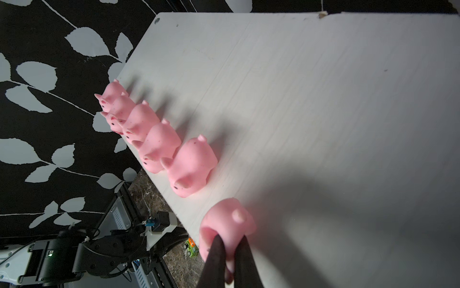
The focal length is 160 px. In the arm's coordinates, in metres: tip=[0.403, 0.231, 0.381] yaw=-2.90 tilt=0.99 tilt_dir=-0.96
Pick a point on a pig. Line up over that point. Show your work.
Pig: pixel (189, 169)
Going straight down, the gripper lands at: (240, 238)
Offset right in the picture ≈ -0.030 m
Offset up in the picture ≈ 0.042 m
Picture right, in the arm's axes = (cos(yaw), sin(yaw)) = (cos(-2.90), sin(-2.90)) = (-0.971, -0.239)
Picture up, in the arm's axes = (-sin(yaw), cos(yaw)) = (0.239, -0.971)
Move = offset right × picture right + offset up × picture up = -0.030 × (-0.971, -0.239) + 0.042 × (0.239, -0.971) = (0.039, -0.034) m
New position = tip + move = (0.403, 0.231) + (0.039, -0.034) = (0.442, 0.197) m
Distance to move = √(0.039² + (-0.034)²) = 0.052 m
Lined up before the move (within 0.02 m)? 0.052 ≥ 0.02, so no
